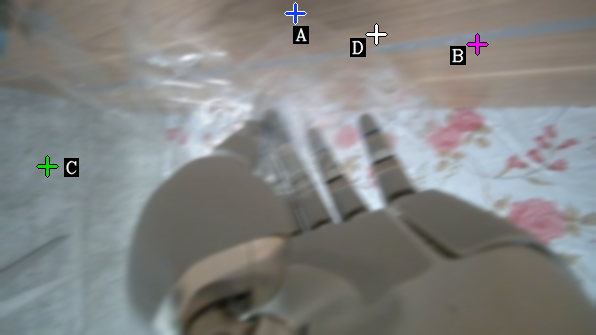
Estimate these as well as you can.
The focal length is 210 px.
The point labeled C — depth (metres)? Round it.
Approximately 0.63m.
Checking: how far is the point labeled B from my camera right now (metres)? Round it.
Its depth is about 0.21m.
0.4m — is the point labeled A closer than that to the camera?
Yes
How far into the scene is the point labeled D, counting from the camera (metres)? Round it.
0.21m.
